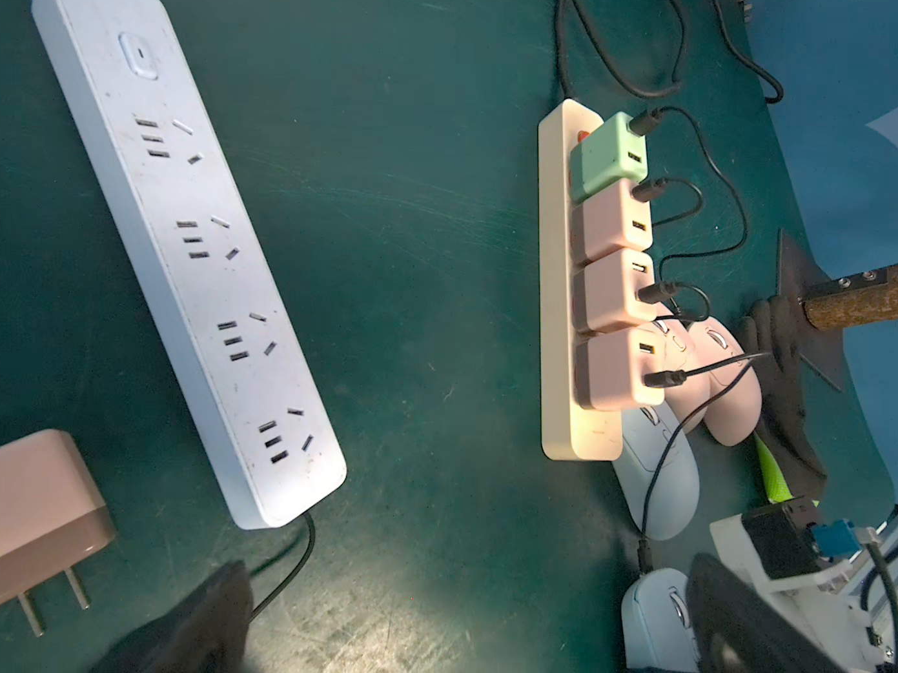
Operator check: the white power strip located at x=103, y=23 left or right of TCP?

left

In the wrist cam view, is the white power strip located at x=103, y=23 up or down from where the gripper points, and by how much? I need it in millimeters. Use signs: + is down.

-109

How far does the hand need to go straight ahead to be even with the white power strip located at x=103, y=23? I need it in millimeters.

146

